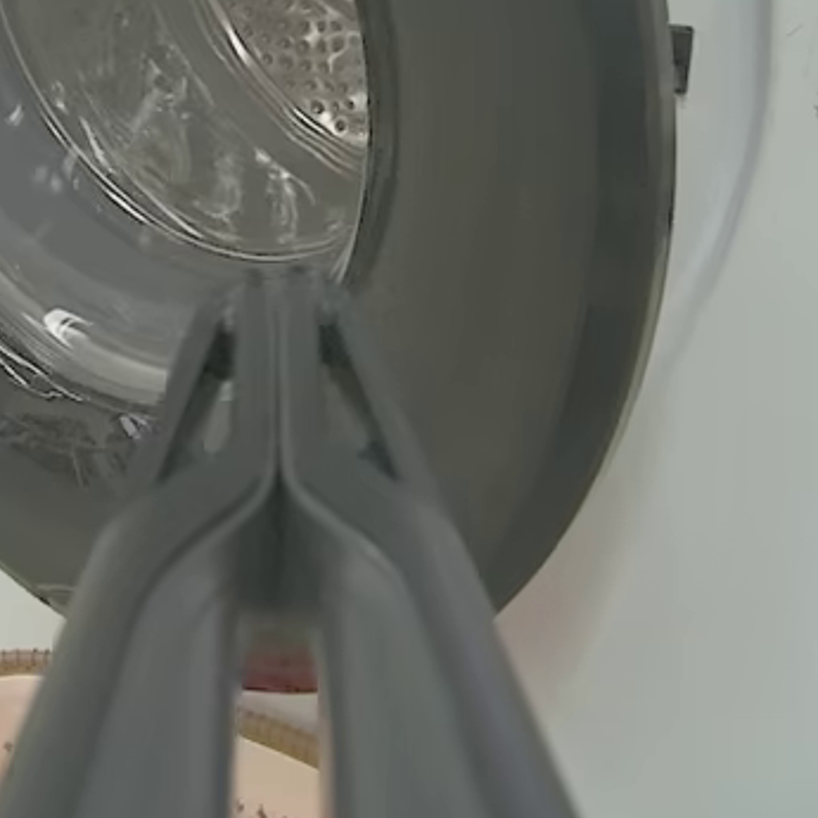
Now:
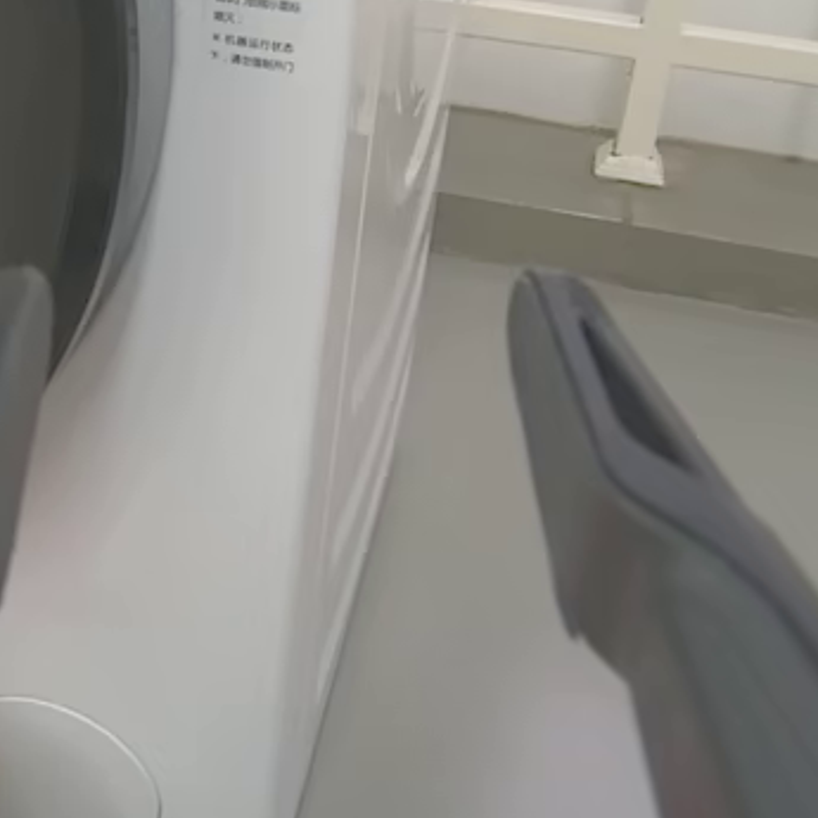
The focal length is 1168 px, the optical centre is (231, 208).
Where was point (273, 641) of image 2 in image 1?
out of view
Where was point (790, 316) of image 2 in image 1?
out of view
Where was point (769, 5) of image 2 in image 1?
out of view
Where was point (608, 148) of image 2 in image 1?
out of view
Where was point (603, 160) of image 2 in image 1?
out of view
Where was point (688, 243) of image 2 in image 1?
out of view
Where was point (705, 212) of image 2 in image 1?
out of view
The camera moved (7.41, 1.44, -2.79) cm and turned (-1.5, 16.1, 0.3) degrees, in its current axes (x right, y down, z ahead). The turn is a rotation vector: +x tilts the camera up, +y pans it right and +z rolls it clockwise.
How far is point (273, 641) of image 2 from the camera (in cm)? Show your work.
In image 1: out of view, so can't triangulate
Estimated depth ≈ 49.5 cm
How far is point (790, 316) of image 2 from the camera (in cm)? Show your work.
In image 1: out of view, so can't triangulate
Estimated depth ≈ 118.8 cm
